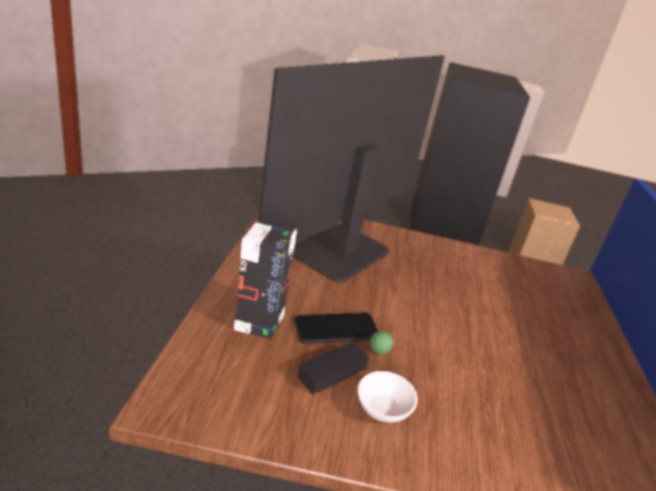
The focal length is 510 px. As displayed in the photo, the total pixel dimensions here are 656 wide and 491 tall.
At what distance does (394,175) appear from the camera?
51.07 inches

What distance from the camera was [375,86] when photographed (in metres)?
1.045

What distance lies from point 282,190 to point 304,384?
0.348 metres

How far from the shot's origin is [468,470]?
2.550 feet

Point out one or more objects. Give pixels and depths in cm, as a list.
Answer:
- bowl (387, 395): 87.8 cm
- block (332, 368): 88.0 cm
- box (264, 278): 89.7 cm
- monitor (341, 153): 105.9 cm

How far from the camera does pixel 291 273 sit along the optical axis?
1149 millimetres

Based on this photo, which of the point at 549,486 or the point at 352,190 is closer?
the point at 549,486

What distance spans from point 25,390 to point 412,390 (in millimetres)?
1513

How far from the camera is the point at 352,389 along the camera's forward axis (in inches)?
34.89

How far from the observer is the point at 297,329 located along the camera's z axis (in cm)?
98.5

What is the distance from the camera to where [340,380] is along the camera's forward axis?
2.935ft

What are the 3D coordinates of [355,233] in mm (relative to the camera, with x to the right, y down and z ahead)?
(69, -29, 1211)

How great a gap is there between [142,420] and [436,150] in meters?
2.377

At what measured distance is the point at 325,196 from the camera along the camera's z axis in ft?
3.554

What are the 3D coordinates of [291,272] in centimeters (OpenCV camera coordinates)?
(-7.6, 5.8, 115.3)

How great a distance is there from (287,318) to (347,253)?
268mm
